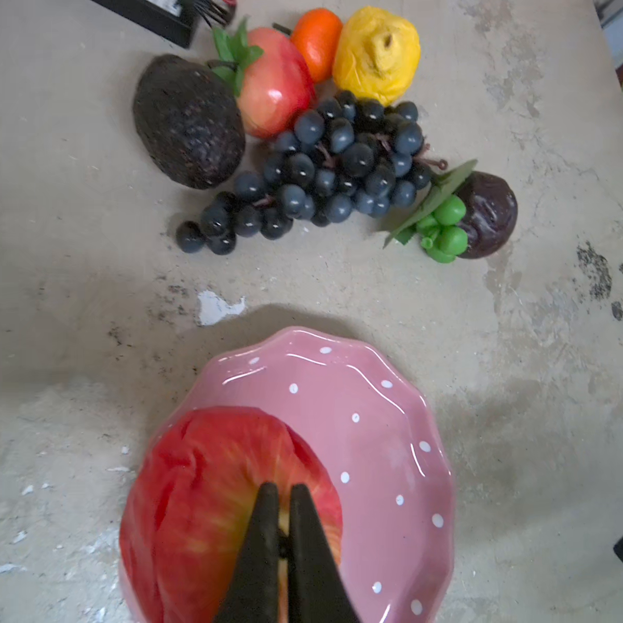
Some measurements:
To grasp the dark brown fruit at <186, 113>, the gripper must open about 54mm.
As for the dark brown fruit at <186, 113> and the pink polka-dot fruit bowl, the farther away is the pink polka-dot fruit bowl.
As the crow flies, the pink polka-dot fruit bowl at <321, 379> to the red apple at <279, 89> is 169mm.
